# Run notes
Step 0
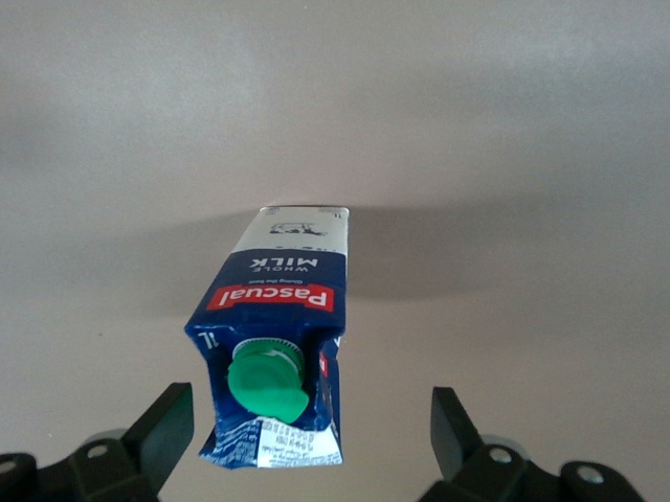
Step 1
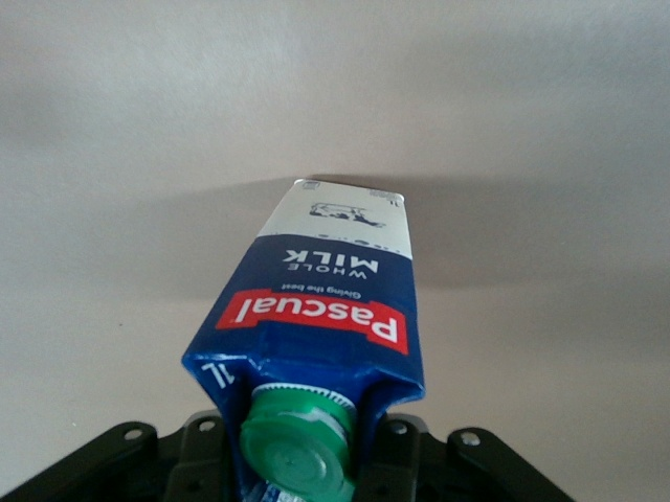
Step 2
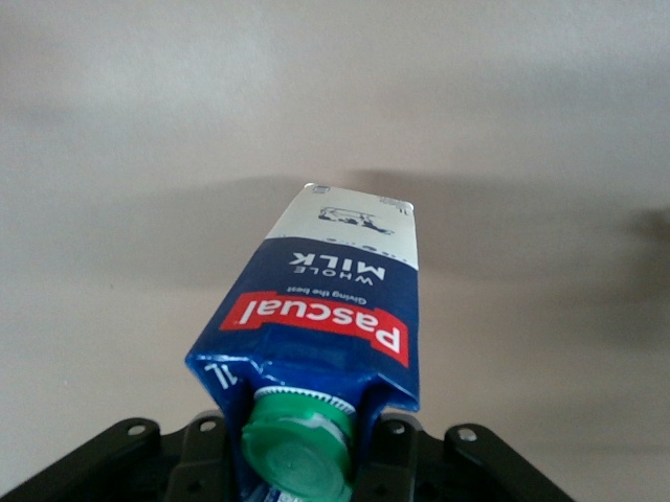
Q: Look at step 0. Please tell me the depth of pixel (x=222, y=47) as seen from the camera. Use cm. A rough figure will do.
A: It's roughly 29 cm from the lens.
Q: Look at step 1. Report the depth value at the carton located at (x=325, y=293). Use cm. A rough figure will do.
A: Looks like 13 cm.
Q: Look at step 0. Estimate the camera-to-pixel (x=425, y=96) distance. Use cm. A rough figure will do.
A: Roughly 31 cm.
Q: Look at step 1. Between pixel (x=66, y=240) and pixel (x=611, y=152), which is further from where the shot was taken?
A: It would be pixel (x=66, y=240).
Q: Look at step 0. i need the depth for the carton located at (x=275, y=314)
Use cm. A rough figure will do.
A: It's roughly 17 cm from the lens.
